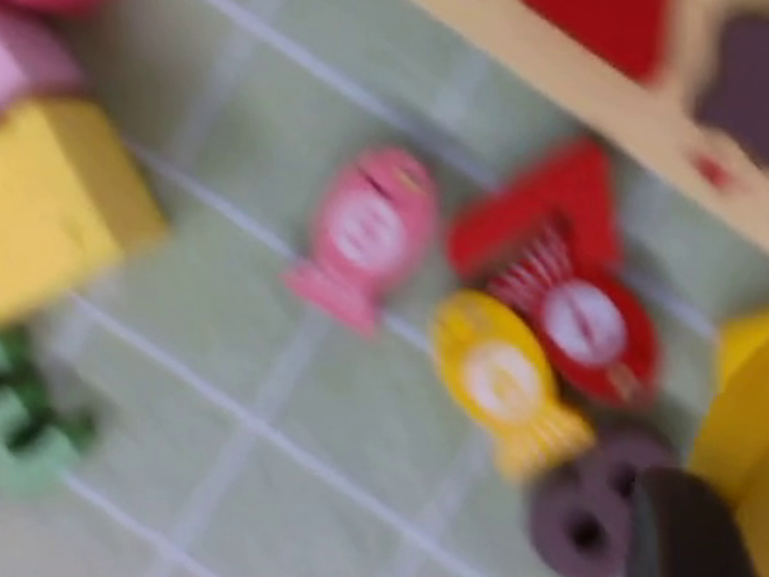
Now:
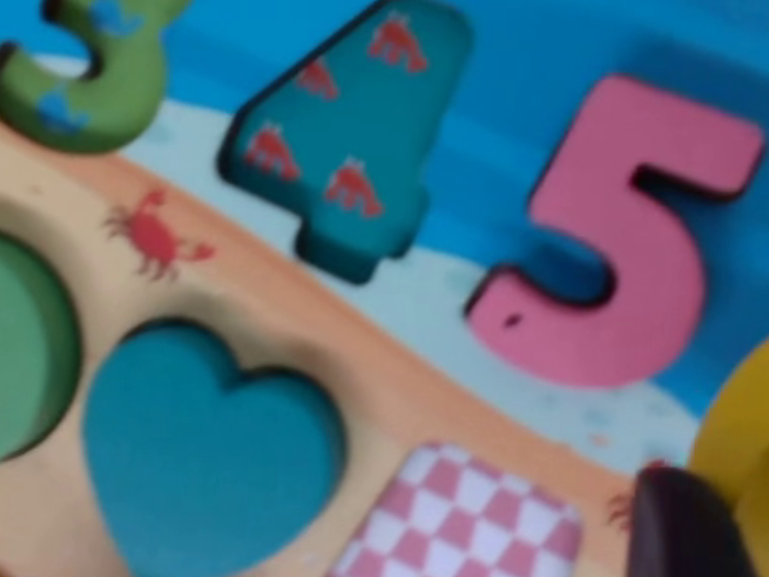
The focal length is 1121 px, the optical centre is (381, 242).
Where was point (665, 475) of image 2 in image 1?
on the gripper
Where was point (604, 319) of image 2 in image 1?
out of view
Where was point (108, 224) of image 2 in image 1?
out of view
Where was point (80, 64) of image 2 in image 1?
out of view
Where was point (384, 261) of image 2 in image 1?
out of view
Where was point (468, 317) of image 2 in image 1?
out of view
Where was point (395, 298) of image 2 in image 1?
out of view
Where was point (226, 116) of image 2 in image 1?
out of view
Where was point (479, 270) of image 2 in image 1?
out of view
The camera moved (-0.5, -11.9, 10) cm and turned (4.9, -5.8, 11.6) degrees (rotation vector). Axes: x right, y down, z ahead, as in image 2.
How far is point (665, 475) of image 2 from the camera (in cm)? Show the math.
Same point in image 1: it moves with the camera, so can't triangulate
Depth ≈ 11.0 cm
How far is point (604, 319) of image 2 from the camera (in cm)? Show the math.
Same point in image 1: out of view, so can't triangulate
Depth ≈ 14.8 cm
